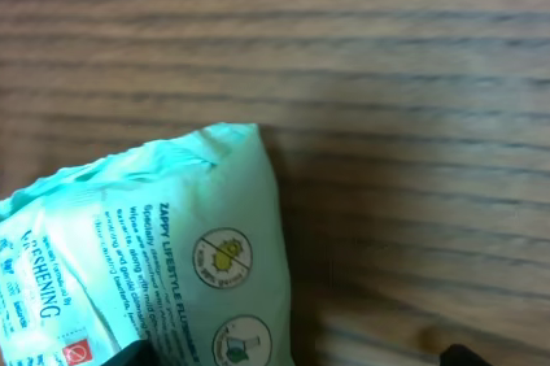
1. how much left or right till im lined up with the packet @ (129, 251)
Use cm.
left by 3.8
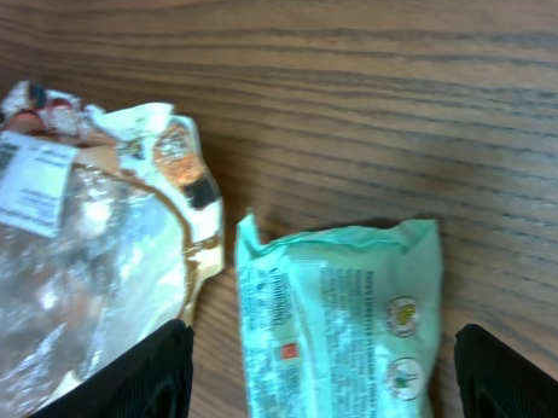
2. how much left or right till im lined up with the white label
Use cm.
left by 13.7
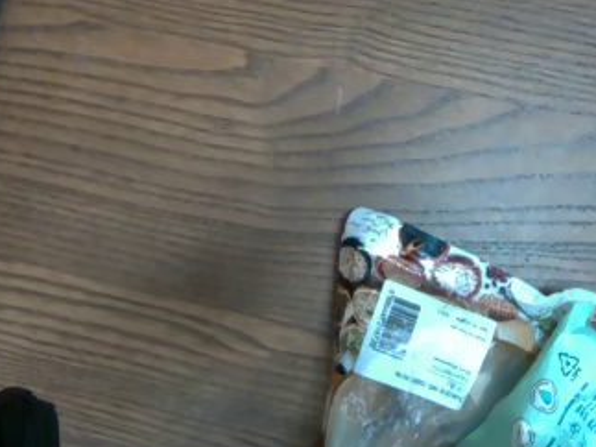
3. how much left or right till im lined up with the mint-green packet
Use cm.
right by 8.6
